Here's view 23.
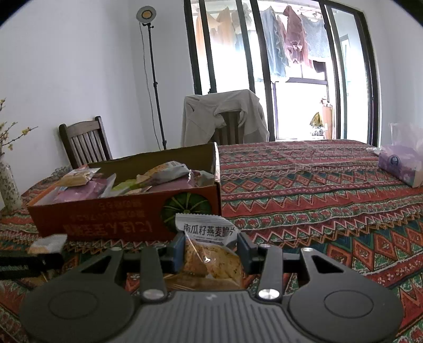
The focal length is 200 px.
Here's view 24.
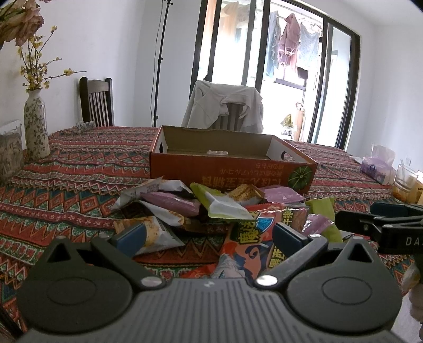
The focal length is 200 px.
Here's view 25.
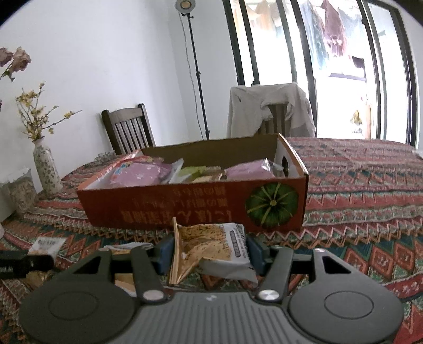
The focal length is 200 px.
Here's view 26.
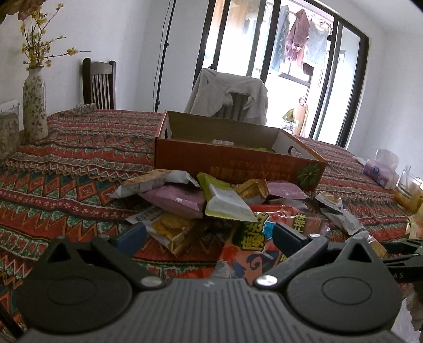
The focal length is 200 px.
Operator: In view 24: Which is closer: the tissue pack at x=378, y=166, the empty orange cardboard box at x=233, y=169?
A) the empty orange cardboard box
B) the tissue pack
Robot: A
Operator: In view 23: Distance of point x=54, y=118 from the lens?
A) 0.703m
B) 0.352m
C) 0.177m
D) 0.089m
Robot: A
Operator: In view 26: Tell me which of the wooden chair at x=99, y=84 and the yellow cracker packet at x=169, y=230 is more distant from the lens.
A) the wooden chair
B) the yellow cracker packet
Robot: A
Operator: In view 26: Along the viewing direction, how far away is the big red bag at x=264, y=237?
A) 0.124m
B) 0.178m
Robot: B
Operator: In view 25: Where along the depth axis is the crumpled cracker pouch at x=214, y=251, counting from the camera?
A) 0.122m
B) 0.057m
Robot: A
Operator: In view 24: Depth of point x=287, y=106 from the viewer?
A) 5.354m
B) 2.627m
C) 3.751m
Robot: C
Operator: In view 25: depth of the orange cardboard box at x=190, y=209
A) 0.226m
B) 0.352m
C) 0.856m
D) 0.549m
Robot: A
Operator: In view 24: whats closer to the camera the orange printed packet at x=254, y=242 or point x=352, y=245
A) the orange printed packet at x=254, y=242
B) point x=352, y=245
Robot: B
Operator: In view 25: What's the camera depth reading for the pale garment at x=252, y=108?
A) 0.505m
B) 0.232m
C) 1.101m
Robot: C
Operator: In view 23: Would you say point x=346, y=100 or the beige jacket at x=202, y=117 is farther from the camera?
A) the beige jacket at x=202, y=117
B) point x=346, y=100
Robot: B
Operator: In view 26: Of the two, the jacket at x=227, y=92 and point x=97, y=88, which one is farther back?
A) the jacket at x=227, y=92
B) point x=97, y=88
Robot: A
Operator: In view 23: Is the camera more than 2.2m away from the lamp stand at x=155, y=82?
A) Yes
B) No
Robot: B
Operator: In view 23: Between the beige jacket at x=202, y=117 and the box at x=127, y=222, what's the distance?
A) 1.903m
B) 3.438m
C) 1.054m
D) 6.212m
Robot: C
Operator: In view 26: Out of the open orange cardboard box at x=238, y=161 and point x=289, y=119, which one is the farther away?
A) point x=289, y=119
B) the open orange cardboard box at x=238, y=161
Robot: A
